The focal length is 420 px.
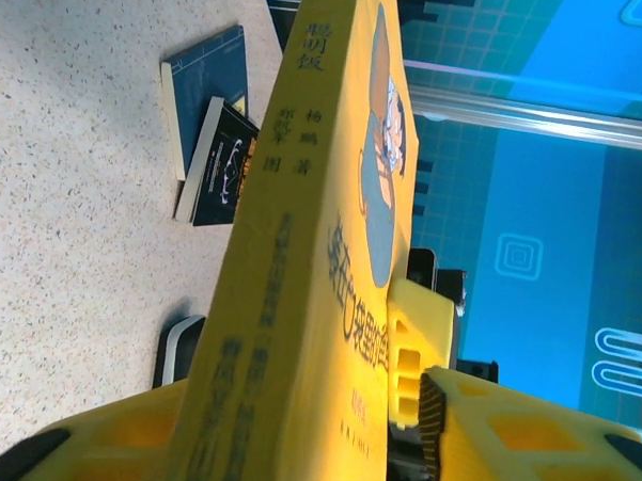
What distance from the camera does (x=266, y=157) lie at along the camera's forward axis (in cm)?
7.3

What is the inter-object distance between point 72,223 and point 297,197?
314 millimetres

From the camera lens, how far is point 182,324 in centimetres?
50.2

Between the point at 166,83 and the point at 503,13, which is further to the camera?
the point at 503,13

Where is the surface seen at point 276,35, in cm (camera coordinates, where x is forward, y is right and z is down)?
(67.4, -7.3, -33.5)

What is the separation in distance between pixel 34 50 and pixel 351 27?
0.26 meters

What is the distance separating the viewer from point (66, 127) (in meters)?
0.30

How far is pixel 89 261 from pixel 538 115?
0.75m

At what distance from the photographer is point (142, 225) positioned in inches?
16.41

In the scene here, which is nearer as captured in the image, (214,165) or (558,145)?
(214,165)

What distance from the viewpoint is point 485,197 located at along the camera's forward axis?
29.25 inches

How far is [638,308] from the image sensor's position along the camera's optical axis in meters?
0.67

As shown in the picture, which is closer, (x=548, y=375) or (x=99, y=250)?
(x=99, y=250)

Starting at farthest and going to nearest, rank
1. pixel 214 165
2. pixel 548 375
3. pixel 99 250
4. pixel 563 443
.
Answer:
pixel 548 375
pixel 214 165
pixel 99 250
pixel 563 443

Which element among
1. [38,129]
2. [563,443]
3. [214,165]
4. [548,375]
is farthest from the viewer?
[548,375]

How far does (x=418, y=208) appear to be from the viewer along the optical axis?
2.470 feet

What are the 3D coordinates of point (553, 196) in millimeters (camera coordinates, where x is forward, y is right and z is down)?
(729, 416, -78)

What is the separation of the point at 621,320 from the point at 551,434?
76.9 cm

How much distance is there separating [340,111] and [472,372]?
19.7 centimetres

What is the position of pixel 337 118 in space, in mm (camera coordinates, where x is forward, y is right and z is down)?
(78, 3, -23)

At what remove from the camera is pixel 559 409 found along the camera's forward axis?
69 millimetres

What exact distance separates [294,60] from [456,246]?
27.28 inches

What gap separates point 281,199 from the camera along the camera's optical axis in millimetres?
69
